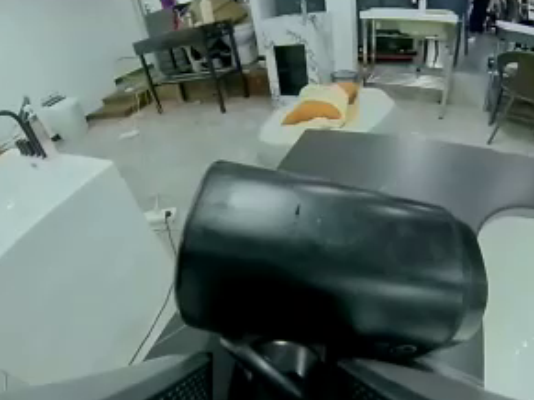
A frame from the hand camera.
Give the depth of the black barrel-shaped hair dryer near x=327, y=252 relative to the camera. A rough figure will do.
Maybe 9 centimeters.
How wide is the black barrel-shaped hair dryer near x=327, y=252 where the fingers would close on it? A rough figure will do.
Around 6 centimeters across.
